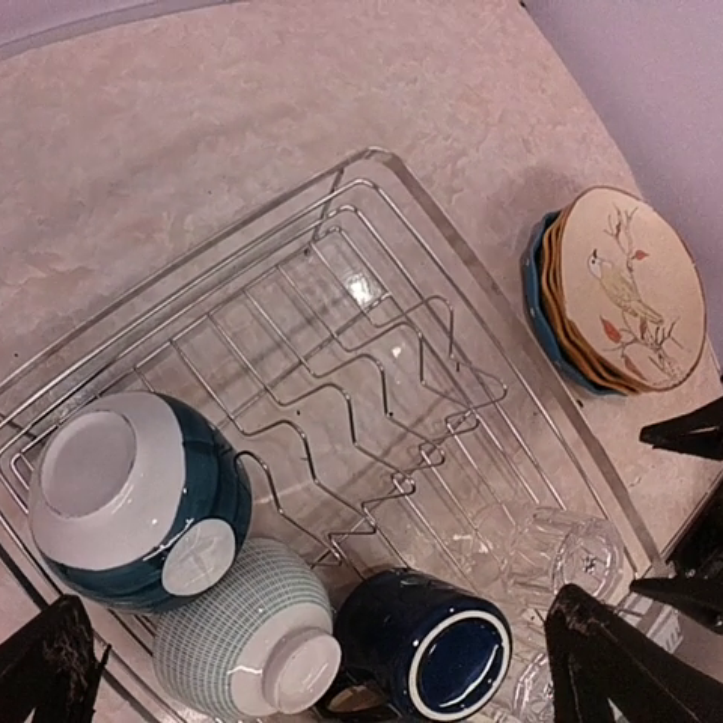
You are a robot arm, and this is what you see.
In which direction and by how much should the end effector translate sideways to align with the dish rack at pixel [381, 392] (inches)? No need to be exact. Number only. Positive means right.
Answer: +2
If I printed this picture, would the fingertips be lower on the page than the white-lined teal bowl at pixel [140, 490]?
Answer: yes
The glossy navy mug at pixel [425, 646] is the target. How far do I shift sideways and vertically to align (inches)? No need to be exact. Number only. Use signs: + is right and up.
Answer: +2, -6
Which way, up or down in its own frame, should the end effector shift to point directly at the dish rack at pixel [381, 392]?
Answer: down
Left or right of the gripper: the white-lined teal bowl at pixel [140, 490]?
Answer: left
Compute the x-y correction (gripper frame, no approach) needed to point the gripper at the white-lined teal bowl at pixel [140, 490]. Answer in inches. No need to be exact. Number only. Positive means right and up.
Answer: -3, -2
